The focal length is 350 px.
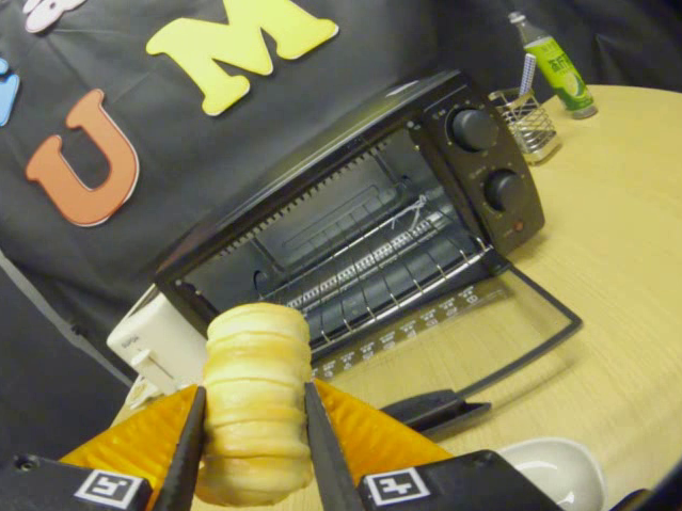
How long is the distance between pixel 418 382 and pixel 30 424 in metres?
0.850

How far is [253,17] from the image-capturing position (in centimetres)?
55.7

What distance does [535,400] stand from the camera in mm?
179

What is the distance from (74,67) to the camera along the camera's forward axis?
1.782 feet

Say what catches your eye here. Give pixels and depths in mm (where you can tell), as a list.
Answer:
- wire rack (387, 275)
- green bottle (557, 66)
- white appliance (157, 344): 331 mm
- white bowl (559, 472)
- black toaster oven (355, 205): 479 mm
- wire cup (527, 123)

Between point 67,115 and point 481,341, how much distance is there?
3.078 feet

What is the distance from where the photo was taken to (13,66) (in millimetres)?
490

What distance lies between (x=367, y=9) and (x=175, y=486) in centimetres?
81.8

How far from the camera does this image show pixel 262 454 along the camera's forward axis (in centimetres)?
10.1

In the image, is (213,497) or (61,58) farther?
(61,58)

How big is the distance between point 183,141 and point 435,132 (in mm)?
569

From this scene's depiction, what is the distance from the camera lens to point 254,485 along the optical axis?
9.3 cm

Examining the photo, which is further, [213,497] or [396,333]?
[396,333]

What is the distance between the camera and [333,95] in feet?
1.990

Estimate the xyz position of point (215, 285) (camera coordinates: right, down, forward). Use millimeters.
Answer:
(-116, 32, 309)

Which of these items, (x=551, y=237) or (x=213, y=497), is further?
(x=551, y=237)

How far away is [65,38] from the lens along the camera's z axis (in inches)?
19.78

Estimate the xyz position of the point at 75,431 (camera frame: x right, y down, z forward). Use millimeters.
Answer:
(-606, 501, 554)
